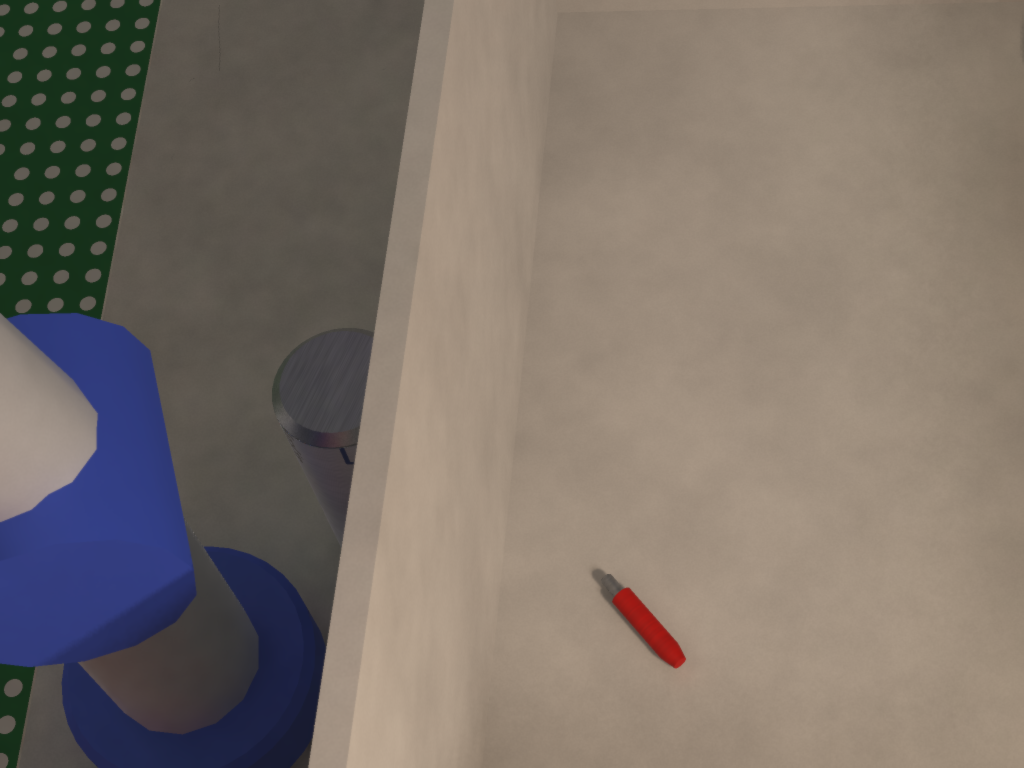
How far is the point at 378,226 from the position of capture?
2.828 ft

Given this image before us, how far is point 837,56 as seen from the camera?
875 mm

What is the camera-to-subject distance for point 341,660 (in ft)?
1.659

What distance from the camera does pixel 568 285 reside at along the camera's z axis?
0.825 metres

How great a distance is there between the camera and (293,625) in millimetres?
718

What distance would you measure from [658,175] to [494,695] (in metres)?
0.277

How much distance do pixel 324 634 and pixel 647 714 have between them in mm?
145

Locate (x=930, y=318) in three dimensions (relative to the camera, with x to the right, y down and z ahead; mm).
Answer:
(191, -30, 790)

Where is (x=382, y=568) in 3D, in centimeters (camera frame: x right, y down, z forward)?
(-4.0, 5.6, 53.0)

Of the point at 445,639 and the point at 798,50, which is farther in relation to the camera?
the point at 798,50

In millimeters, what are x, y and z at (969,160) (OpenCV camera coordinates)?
(219, -107, 832)

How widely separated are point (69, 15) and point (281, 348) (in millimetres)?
1596

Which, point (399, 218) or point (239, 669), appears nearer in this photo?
point (399, 218)

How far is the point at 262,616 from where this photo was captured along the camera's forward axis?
0.722 meters

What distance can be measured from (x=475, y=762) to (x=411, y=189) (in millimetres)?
241

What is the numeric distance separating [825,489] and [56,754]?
349 millimetres

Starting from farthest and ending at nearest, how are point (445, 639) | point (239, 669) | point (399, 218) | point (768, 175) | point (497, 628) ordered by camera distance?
point (768, 175)
point (497, 628)
point (239, 669)
point (445, 639)
point (399, 218)

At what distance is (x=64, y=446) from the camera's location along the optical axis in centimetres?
53.7

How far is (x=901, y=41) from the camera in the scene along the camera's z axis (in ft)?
2.870

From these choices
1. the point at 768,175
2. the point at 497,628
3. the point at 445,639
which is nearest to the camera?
the point at 445,639

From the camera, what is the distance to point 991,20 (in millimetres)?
874

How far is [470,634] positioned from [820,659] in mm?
148

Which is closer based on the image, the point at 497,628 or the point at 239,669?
the point at 239,669
